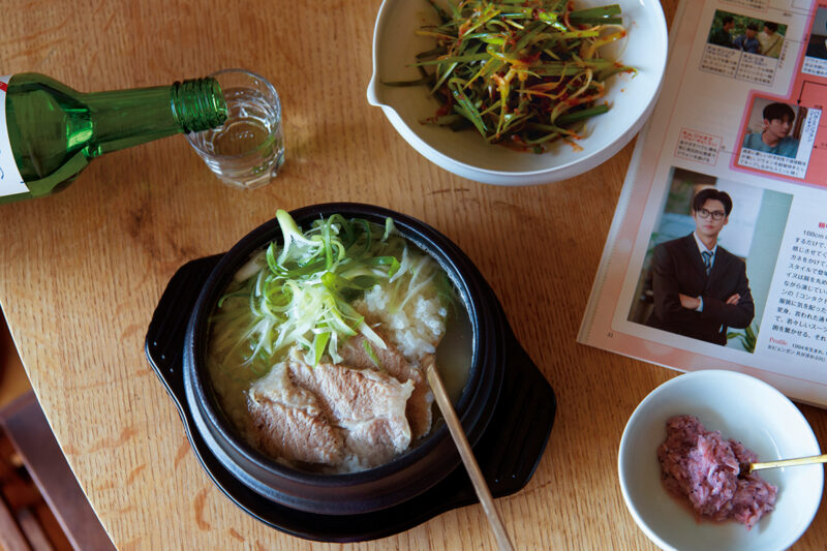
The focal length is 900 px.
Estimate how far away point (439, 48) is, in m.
0.610
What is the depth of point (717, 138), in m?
0.634
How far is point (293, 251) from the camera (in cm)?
56.0
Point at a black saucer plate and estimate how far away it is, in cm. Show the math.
Pixel: (456, 490)
Endpoints: (161, 381), (533, 468)
Span in the image = sqrt((533 - 161)^2 + (468 - 381)^2) = 382 px
Actual span ≈ 23.5 cm
Depth = focal length * actual span / span in the image = 900 * 23.5 / 382 = 55.4 cm
